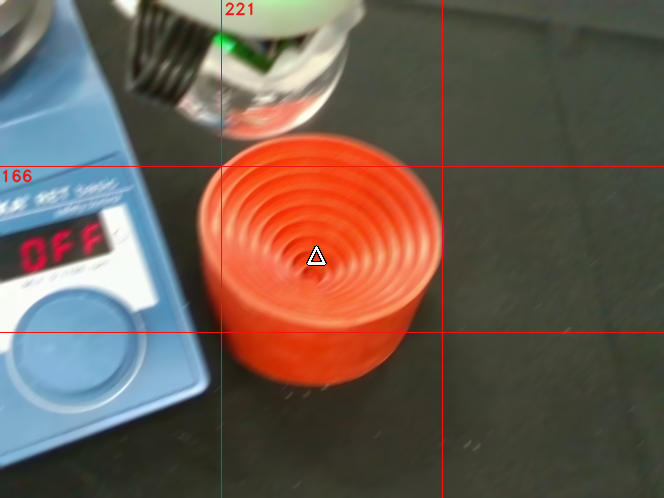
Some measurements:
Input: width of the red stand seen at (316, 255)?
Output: About 0.09 m, judging by the image.
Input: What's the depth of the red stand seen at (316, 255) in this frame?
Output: Around 0.28 m.
